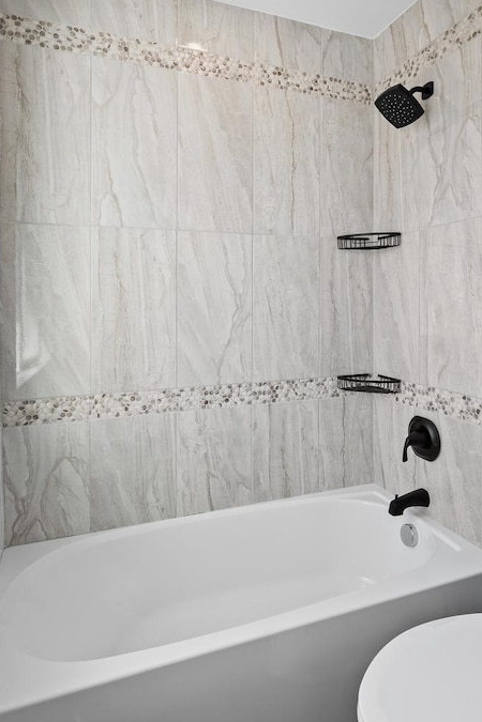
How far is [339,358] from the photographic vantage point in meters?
2.30

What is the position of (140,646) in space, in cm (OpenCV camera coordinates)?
(-34, 98, 184)

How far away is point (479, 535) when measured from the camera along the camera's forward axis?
5.90 ft

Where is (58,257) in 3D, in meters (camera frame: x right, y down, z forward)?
(-0.65, -0.37, 1.88)

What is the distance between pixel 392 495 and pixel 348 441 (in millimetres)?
296

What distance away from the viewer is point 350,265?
2291 millimetres

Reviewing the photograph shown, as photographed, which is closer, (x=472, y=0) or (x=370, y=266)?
(x=472, y=0)

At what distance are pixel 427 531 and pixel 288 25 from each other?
211 cm

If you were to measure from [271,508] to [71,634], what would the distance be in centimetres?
85

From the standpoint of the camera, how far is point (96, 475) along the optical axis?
1984mm

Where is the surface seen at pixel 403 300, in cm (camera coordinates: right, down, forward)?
(68, -26, 215)

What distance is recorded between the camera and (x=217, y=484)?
7.04ft

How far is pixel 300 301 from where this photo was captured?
2214 mm

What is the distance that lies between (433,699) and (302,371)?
1.31m

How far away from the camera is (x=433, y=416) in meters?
2.00

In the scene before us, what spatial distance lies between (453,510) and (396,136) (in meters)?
1.52

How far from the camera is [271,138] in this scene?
213cm

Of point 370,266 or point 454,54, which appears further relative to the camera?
point 370,266

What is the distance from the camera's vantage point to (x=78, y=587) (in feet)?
6.09

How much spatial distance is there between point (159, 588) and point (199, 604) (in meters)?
0.17

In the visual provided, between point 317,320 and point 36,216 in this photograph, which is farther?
point 317,320
